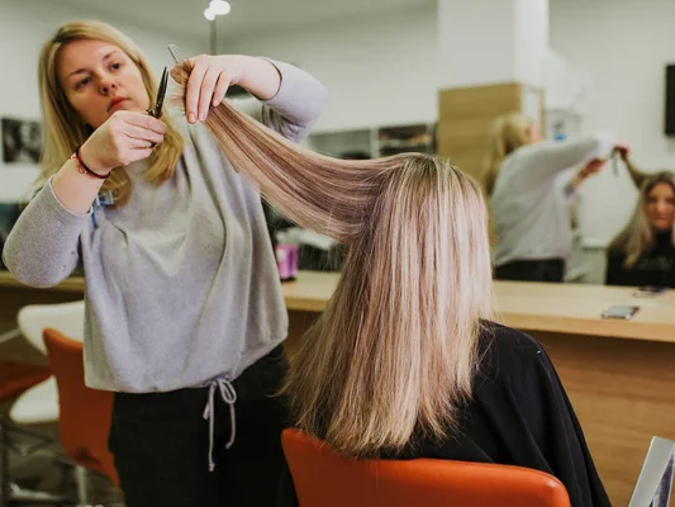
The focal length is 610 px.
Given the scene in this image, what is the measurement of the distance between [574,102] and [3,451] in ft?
11.1

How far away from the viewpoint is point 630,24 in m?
3.67

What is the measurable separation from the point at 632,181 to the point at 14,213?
3.28 metres

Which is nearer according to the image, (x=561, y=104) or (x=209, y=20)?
(x=209, y=20)

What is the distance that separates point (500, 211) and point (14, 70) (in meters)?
3.22

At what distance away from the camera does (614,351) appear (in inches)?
54.7

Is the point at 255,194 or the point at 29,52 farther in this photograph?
the point at 29,52

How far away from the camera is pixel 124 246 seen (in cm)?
95

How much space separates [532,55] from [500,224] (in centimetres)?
99

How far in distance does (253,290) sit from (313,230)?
0.26 meters

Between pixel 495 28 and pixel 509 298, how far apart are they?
1689 mm

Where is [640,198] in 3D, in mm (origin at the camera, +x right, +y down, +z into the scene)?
(1110, -202, 2226)

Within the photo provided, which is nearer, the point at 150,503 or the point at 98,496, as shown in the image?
the point at 150,503

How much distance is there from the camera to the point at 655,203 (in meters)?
2.16

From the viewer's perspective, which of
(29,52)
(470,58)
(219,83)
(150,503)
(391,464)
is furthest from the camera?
(29,52)

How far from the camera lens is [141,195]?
1.00 metres

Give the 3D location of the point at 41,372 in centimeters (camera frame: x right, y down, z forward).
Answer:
(-106, 42, 219)

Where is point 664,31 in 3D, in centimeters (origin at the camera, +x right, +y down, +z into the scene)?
(187, -127, 347)

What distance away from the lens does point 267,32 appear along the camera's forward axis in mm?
1896

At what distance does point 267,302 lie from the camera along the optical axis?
1.04 metres

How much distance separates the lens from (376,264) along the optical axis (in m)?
0.77

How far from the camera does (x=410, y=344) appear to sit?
29.8 inches

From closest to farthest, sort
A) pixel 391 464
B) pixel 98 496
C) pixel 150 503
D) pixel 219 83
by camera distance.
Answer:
pixel 391 464
pixel 219 83
pixel 150 503
pixel 98 496
